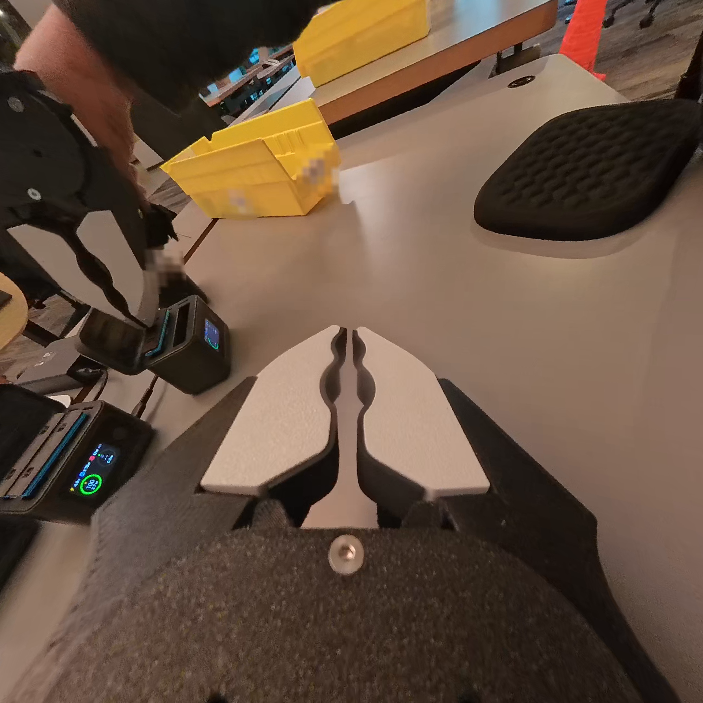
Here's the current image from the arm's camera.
| viewer distance to the spot at pixel [498, 298] | 210 mm |
| the spot at pixel [324, 2] camera depth | 203 mm |
| d(the spot at pixel [383, 601], the spot at pixel [505, 290]) | 216 mm |
| the spot at pixel [498, 298] ↔ the spot at pixel [324, 2] distance | 237 mm |
